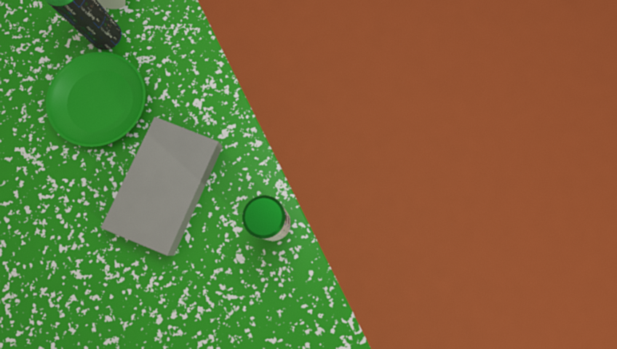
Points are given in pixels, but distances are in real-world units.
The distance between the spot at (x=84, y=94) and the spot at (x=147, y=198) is 21.5 cm.
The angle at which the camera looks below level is 80°.
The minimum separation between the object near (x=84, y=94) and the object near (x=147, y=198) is 2.7 cm.
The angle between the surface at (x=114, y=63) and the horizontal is 29°.
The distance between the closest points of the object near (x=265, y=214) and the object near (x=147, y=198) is 9.5 cm.
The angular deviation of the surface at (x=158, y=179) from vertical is 90°.
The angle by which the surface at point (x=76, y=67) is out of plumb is 59°.
